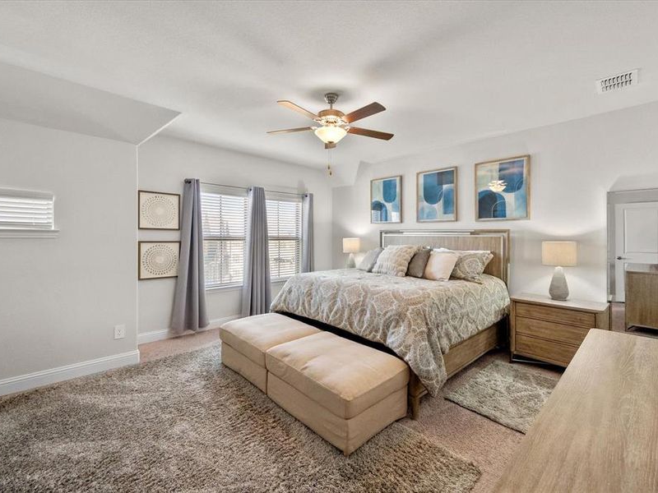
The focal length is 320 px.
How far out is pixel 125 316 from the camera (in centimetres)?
324

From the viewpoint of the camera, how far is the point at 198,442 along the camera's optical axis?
2.02m

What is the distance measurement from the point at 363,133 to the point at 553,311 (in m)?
2.47

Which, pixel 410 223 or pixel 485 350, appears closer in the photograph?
pixel 485 350

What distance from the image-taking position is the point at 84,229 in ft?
9.79

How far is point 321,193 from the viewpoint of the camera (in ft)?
19.2

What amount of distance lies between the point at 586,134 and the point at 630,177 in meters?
0.61

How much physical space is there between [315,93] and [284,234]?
2950mm

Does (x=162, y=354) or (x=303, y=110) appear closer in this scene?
(x=303, y=110)

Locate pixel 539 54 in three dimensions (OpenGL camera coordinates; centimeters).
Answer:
(146, 133, -217)

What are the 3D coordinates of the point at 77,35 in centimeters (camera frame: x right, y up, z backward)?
(-157, 132, -200)

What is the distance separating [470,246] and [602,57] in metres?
2.30

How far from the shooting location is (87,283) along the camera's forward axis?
3.01 metres

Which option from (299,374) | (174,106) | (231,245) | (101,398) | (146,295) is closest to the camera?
(299,374)

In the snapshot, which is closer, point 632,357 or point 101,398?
point 632,357

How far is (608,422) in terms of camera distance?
29.4 inches

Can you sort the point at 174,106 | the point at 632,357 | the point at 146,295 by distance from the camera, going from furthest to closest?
1. the point at 146,295
2. the point at 174,106
3. the point at 632,357

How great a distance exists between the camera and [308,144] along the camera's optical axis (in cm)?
430

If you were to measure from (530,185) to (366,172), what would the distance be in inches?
98.6

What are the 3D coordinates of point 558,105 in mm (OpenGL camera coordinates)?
(2203, 1350, -3004)

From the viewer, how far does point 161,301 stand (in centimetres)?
407

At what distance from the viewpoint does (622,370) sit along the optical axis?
1.02 m

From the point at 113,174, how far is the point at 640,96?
495cm
